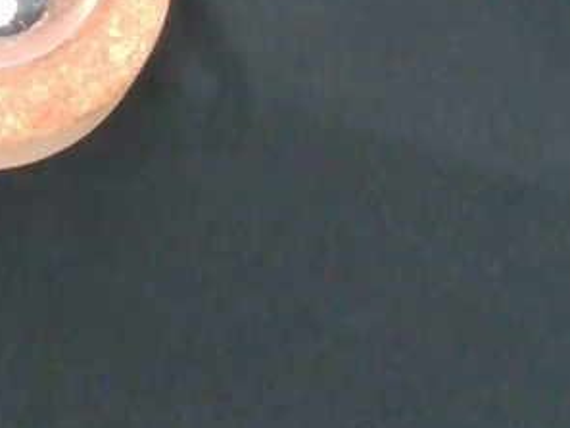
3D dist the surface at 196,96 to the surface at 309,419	77 millimeters
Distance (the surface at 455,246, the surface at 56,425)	102 millimeters
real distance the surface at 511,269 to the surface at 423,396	38 millimeters
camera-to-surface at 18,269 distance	250 millimeters
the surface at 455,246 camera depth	282 millimeters
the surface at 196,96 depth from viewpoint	268 millimeters
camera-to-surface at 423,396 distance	274 millimeters
